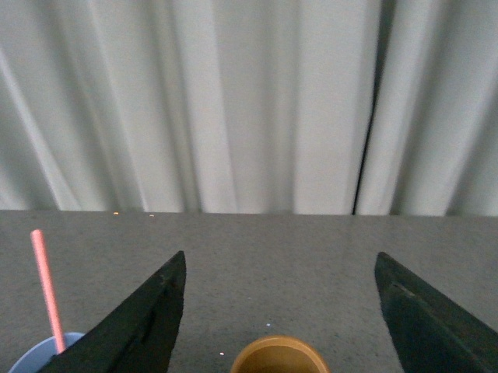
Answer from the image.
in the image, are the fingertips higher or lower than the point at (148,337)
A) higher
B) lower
A) higher
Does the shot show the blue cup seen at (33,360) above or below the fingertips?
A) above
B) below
B) below
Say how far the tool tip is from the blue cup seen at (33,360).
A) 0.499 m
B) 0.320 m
B) 0.320 m
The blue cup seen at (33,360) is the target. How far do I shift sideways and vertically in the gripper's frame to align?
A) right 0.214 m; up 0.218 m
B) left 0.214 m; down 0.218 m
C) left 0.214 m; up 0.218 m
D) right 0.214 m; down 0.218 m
B) left 0.214 m; down 0.218 m
